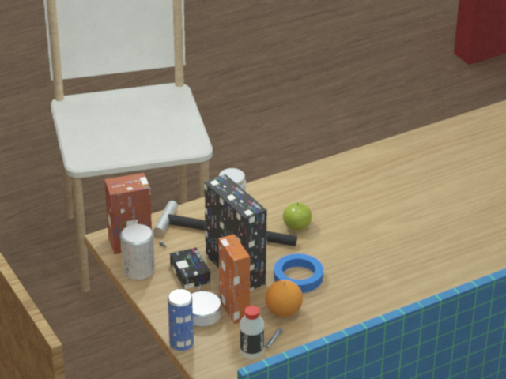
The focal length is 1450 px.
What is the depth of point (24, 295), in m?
2.721
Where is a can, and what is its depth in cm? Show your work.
Location: (137, 252)
Endpoints: (136, 224), (139, 279)
Apparent span = √((139 − 136)² + (279 − 224)²) = 55 px
True span ≈ 12.6 cm
Distance = focal length × true span ÷ apparent span = 1450 × 12.6 ÷ 55 = 332.2 cm
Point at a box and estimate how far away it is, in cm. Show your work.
Location: (234, 277)
Endpoints: (234, 234), (234, 323)
Apparent span = 323 − 234 = 89 px
True span ≈ 19.8 cm
Distance = focal length × true span ÷ apparent span = 1450 × 19.8 ÷ 89 = 322.6 cm
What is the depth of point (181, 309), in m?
3.042
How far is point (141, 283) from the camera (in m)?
3.301
